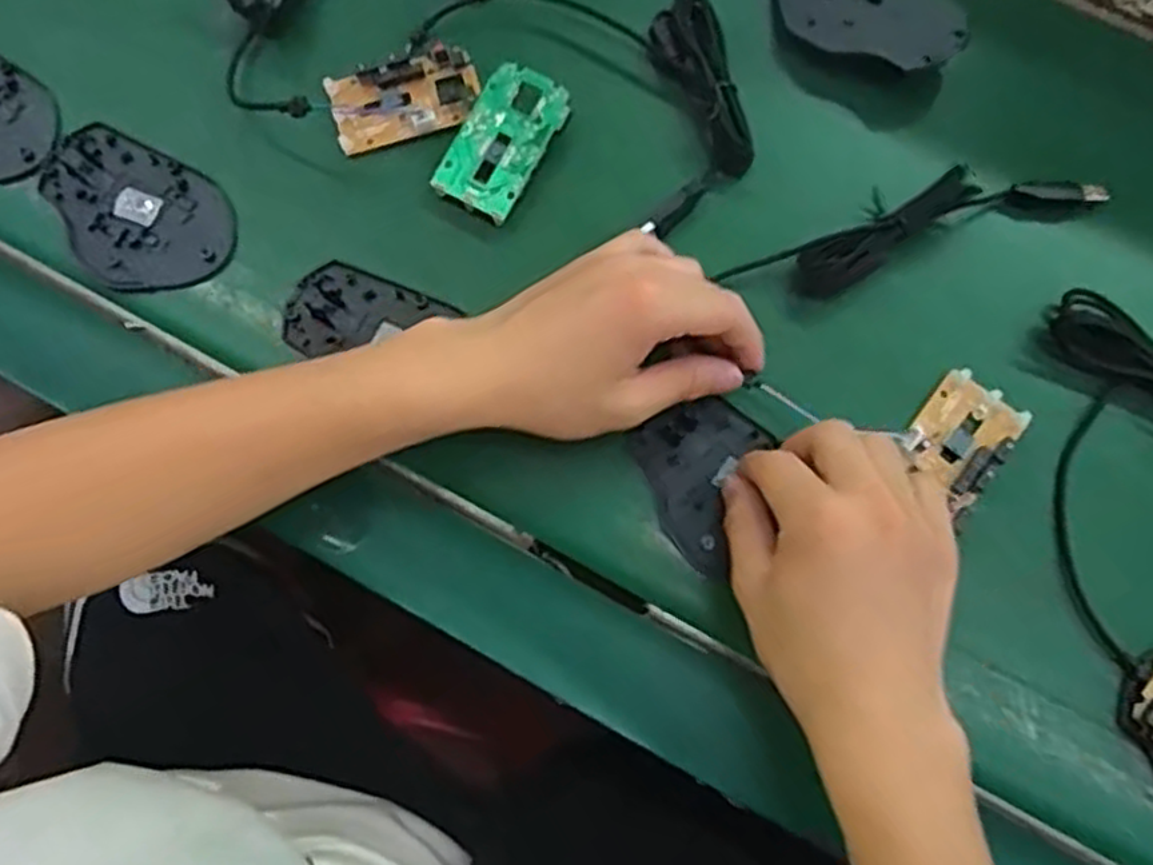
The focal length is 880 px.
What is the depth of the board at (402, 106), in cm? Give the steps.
Edges: (333, 122), (478, 75)
Physical size ≈ 8.2 cm
Size in pixels = √((478 − 333)² + (122 − 75)²) = 152 px
Depth = focal length × physical size / size in pixels = 880 × 8.2 / 152 = 47.5 cm
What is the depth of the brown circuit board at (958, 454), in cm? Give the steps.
Edges: (1030, 413), (952, 520)
Physical size ≈ 6.5 cm
Size in pixels = √((1030 − 952)² + (520 − 413)²) = 132 px
Depth = focal length × physical size / size in pixels = 880 × 6.5 / 132 = 43.3 cm
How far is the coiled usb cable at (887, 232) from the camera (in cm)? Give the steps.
Edges: (714, 279), (1110, 197)
Physical size ≈ 20.9 cm
Size in pixels = √((1110 − 714)² + (279 − 197)²) = 404 px
Depth = focal length × physical size / size in pixels = 880 × 20.9 / 404 = 45.5 cm
